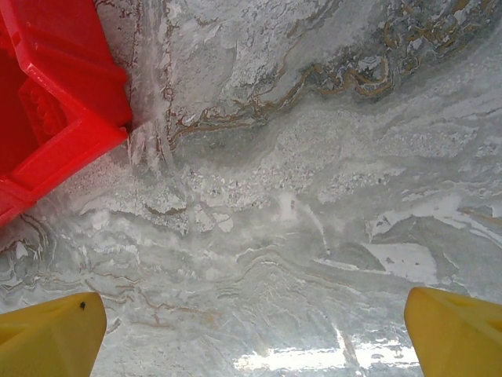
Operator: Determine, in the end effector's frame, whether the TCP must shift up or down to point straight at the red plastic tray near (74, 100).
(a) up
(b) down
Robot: (a)
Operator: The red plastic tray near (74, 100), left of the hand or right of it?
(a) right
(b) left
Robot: (b)
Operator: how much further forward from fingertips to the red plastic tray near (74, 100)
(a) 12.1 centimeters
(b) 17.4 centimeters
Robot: (a)
